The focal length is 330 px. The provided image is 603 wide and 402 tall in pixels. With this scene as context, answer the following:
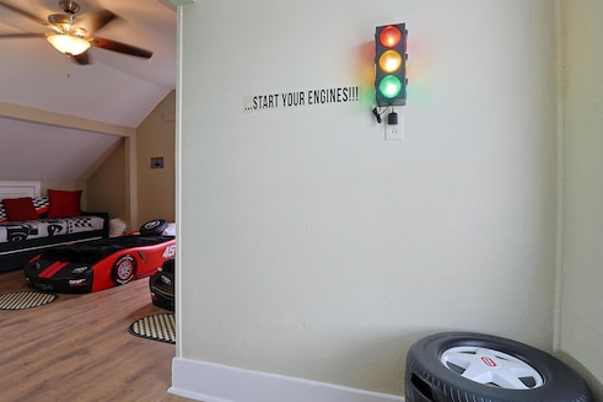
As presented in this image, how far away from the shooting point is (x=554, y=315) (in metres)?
1.20

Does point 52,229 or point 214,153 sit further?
point 52,229

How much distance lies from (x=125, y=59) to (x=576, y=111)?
4555 mm

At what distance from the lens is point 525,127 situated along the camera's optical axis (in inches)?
48.1

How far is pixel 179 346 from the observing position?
5.50 ft

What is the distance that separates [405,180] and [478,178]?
27cm

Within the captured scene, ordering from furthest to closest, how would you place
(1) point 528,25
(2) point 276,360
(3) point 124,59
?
(3) point 124,59 → (2) point 276,360 → (1) point 528,25

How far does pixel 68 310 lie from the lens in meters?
2.81

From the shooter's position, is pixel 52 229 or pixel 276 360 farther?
pixel 52 229

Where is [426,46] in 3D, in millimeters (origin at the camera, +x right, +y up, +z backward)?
(500, 618, -1321)

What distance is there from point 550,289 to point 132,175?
20.1 ft

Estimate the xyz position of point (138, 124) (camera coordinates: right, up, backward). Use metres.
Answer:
(-2.91, 1.35, -5.87)

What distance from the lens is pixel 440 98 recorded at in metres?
1.31

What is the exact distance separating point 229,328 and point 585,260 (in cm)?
142

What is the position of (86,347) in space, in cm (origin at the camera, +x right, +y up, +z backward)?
(-140, -95, -215)

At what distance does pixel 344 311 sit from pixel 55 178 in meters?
6.08

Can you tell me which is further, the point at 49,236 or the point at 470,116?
the point at 49,236

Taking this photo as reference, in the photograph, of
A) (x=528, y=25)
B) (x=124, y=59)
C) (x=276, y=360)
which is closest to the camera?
(x=528, y=25)

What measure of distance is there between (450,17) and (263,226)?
116cm

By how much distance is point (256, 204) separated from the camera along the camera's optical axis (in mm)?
1548

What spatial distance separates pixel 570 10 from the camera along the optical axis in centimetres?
111

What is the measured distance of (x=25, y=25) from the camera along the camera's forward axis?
3216 millimetres

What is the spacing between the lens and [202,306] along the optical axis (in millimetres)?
1641
